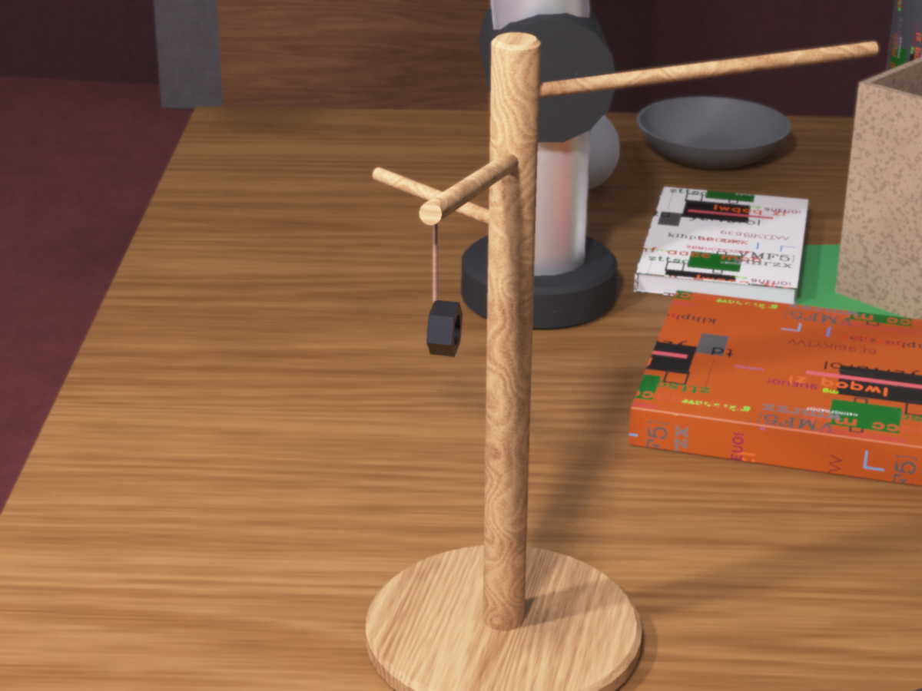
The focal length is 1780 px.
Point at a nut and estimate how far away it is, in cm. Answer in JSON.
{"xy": [444, 328], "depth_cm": 70.4}
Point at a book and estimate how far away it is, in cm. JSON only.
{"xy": [724, 245], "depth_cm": 141.7}
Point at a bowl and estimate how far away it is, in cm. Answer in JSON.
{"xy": [713, 130], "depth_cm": 167.6}
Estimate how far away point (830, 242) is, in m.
1.47
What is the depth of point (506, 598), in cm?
95.6
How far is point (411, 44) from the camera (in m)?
3.00
